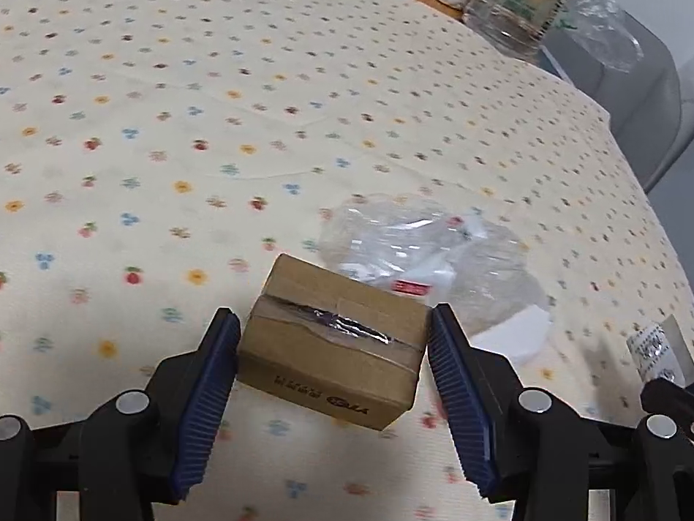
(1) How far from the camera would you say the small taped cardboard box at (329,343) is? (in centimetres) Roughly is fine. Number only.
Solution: 11
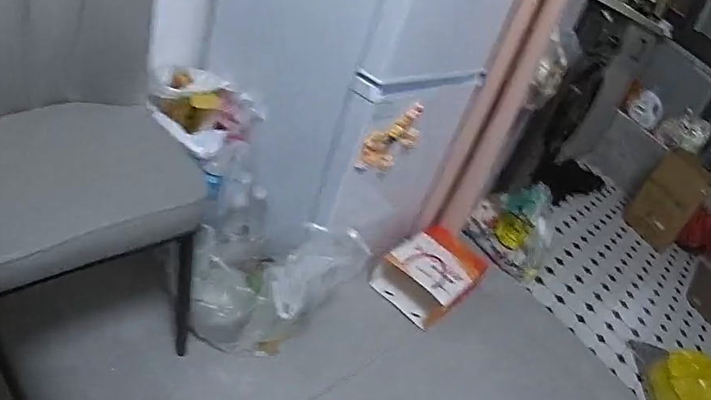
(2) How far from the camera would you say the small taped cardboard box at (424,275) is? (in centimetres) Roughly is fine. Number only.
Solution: 126
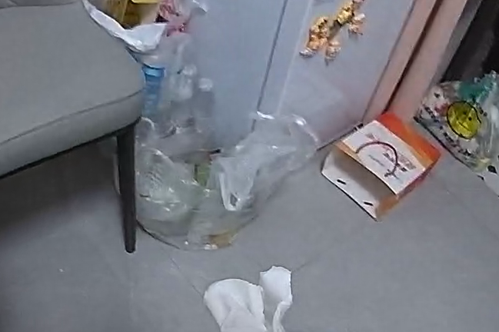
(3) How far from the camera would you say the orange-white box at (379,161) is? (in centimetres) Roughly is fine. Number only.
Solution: 117
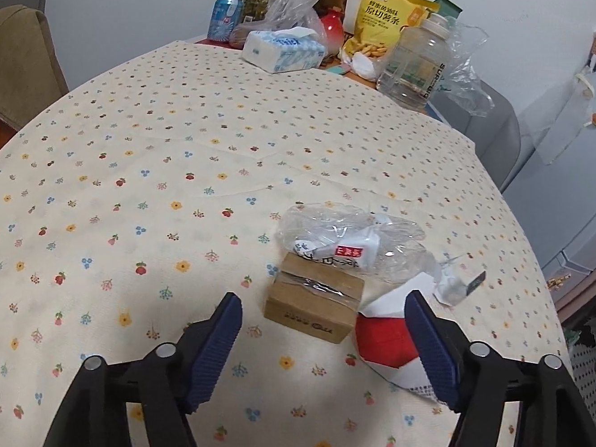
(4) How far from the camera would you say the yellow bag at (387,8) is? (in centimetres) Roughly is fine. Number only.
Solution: 57
